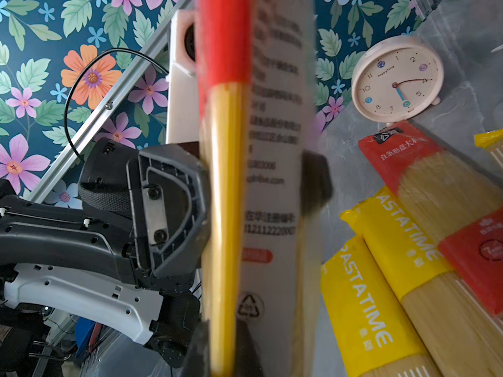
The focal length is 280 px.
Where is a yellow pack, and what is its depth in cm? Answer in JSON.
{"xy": [377, 338], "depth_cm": 29.3}
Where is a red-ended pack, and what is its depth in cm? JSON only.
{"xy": [492, 241], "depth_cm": 26.4}
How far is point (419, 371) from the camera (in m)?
0.26
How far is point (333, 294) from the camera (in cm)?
36.3
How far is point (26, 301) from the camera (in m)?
0.36
